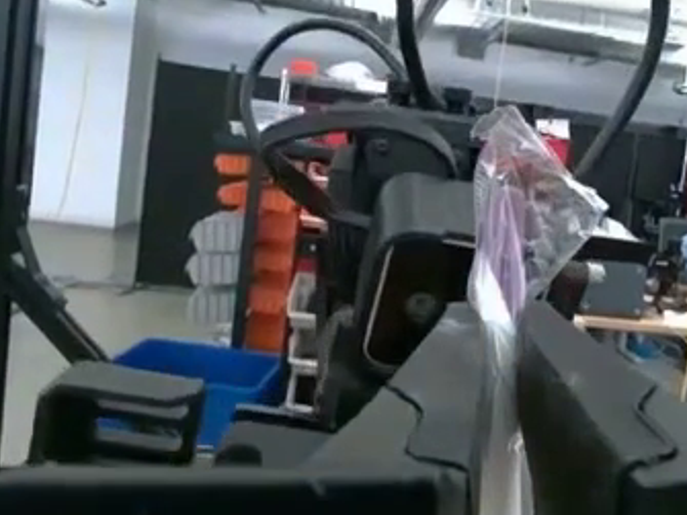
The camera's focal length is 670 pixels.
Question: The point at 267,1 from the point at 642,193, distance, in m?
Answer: Approximately 3.115 m

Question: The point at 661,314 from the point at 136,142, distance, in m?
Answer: Approximately 4.081 m

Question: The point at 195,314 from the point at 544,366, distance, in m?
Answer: Approximately 2.786 m

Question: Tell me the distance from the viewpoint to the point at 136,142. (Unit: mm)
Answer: Approximately 5125 mm

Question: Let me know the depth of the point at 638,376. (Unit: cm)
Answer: Approximately 7.3 cm

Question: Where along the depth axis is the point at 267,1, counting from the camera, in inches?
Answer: Approximately 196.3 in

